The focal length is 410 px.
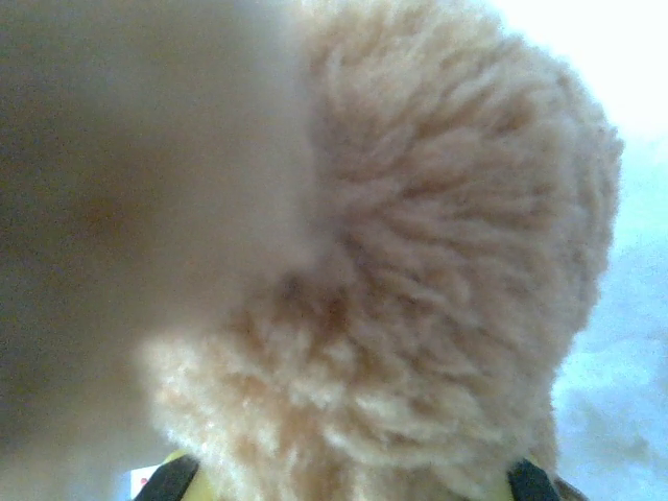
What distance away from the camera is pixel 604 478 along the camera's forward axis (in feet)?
0.659

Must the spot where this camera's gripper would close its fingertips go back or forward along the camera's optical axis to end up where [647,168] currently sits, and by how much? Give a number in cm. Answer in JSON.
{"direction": "forward", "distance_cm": 10.9}

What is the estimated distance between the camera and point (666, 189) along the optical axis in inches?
7.72

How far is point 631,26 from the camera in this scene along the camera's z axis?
0.215m

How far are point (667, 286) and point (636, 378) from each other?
1.82 inches

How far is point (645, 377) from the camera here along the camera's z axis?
19.3 centimetres

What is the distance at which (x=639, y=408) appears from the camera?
194 millimetres

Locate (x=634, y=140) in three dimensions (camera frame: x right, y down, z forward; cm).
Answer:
(15.4, -5.9, 20.8)

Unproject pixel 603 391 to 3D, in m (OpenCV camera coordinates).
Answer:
(0.136, 0.069, 0.205)

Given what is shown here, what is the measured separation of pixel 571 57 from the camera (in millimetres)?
235

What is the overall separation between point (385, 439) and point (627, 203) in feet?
0.697

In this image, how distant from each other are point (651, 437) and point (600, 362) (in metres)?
0.037

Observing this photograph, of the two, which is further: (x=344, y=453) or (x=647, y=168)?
(x=647, y=168)

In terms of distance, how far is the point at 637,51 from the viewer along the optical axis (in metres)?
0.212

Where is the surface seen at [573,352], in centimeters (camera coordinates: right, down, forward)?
(12.8, 5.2, 21.7)

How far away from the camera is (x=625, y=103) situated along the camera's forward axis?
212 millimetres

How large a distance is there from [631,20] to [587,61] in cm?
2.5

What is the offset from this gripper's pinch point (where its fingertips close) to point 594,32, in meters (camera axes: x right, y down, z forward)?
(0.145, -0.160, 0.134)

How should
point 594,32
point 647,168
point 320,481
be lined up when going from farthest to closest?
point 594,32
point 647,168
point 320,481

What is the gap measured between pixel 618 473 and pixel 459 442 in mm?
198

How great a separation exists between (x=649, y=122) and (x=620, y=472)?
0.173 m

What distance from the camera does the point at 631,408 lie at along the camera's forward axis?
0.643 ft

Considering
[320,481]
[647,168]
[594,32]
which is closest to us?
[320,481]

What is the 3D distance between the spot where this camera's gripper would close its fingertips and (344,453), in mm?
35

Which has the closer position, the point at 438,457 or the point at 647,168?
the point at 438,457

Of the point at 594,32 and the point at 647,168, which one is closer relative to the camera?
the point at 647,168
